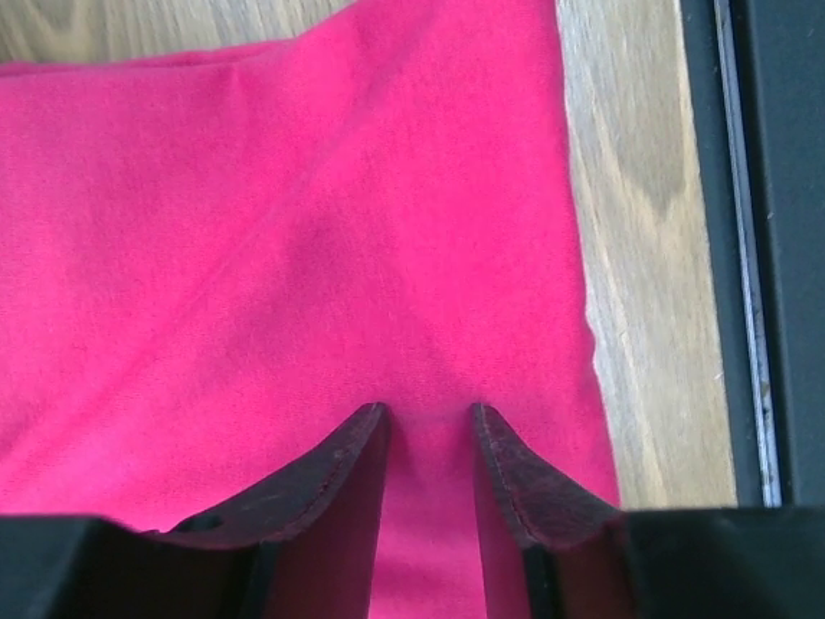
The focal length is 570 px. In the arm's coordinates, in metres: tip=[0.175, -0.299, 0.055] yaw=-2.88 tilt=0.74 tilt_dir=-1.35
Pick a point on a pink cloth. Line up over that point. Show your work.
Pink cloth: pixel (252, 241)
Where the gripper would land: (428, 408)
Gap right in the image ≈ -0.046 m
Gap up in the image ≈ 0.045 m
Image right, in the arm's axes = (cos(yaw), sin(yaw)) = (cos(-2.88), sin(-2.88)) = (-0.966, -0.259)
Image up, in the arm's axes = (-sin(yaw), cos(yaw)) = (0.259, -0.966)
Move = gap right × image right + gap up × image up = -0.046 × (-0.966, -0.259) + 0.045 × (0.259, -0.966) = (0.056, -0.032) m
New position = tip + move = (0.175, -0.299) + (0.056, -0.032) = (0.231, -0.331) m
Distance to move = √(0.056² + (-0.032)²) = 0.064 m
Lined up before the move (within 0.02 m)? 0.064 ≥ 0.02, so no
